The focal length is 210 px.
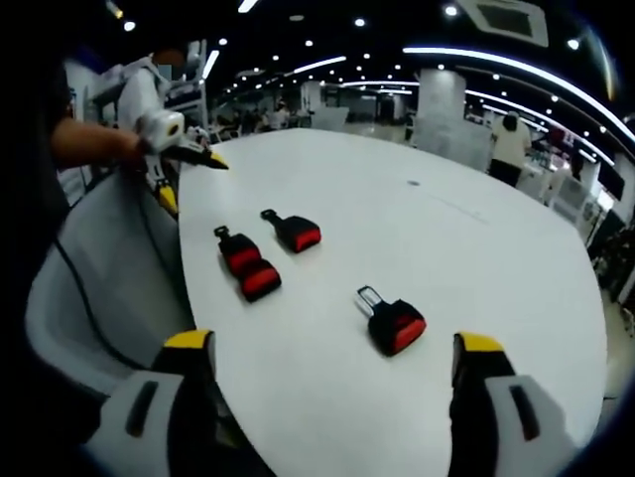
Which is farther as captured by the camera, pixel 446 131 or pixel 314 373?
pixel 446 131

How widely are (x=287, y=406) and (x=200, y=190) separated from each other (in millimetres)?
623

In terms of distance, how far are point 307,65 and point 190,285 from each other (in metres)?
6.386

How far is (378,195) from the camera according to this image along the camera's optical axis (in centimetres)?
48.6

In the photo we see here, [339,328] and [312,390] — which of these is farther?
[339,328]

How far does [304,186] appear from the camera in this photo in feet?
1.733

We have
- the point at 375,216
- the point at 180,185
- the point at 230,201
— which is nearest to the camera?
the point at 375,216

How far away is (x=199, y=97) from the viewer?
158.3 centimetres

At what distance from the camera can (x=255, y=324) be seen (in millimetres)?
216

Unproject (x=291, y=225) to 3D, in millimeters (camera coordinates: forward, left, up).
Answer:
(325, 53, 29)

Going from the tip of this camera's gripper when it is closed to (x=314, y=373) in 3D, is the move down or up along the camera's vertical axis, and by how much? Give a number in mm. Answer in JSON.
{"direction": "down", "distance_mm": 62}

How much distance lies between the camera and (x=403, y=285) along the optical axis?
26.0cm

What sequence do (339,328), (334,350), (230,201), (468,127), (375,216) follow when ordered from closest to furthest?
1. (334,350)
2. (339,328)
3. (375,216)
4. (230,201)
5. (468,127)

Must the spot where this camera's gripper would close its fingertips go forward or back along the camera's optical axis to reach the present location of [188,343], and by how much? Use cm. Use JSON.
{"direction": "back", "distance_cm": 5.9}

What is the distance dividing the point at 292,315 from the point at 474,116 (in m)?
5.709

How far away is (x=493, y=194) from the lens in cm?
56.0

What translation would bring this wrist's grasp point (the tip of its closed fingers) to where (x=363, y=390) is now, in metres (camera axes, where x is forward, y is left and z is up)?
(0.032, -0.032, -0.073)

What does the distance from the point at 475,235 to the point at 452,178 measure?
0.397m

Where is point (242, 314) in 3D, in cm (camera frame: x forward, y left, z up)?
(22.5, 9.7, -8.4)

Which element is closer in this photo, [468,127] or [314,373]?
[314,373]

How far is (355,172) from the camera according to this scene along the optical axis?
2.050 feet

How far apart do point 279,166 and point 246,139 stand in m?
0.957

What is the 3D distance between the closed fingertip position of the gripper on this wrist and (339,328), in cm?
9.4

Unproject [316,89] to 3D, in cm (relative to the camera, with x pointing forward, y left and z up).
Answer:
(434.2, 22.6, 393.1)

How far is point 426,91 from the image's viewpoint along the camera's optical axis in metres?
3.765

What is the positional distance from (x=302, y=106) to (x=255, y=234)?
5320 mm

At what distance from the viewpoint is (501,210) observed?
461 mm
